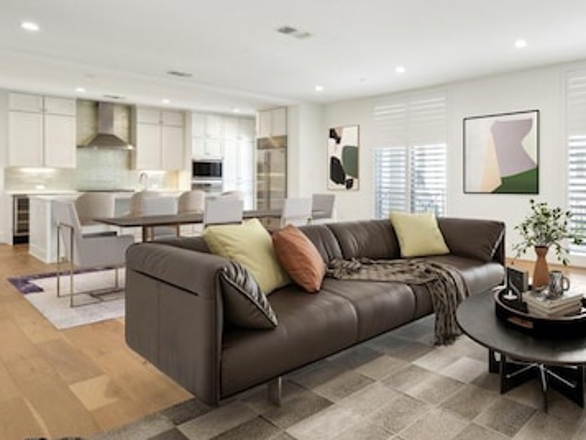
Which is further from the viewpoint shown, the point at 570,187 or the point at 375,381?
the point at 570,187

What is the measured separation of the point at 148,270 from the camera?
8.10 ft

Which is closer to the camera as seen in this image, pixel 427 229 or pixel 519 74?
pixel 427 229

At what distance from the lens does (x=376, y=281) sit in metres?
2.82

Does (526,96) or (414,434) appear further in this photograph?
(526,96)

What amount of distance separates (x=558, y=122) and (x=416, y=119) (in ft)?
7.78

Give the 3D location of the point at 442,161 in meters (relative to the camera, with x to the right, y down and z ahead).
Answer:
(2.37, -0.92, 6.46)

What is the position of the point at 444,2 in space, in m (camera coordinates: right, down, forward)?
(1.26, -1.82, 3.32)

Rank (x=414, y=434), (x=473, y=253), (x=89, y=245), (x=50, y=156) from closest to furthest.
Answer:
1. (x=414, y=434)
2. (x=473, y=253)
3. (x=89, y=245)
4. (x=50, y=156)

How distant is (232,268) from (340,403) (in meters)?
0.87

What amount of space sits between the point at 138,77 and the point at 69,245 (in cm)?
310

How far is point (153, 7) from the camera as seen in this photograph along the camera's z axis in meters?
3.90

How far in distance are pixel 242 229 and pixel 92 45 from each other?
3.59m

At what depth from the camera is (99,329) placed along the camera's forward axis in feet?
11.8

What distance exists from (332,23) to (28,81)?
5.37m

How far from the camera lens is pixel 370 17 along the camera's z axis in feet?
12.4

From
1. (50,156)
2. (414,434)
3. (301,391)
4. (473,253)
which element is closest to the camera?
(414,434)

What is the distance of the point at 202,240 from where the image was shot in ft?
9.13

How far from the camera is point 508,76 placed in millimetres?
5424

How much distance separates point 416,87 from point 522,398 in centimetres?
554

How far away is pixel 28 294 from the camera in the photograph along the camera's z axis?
4.70 metres

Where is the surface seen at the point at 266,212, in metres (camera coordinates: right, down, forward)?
(-0.27, -0.11, 5.61)

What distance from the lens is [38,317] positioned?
13.0 ft
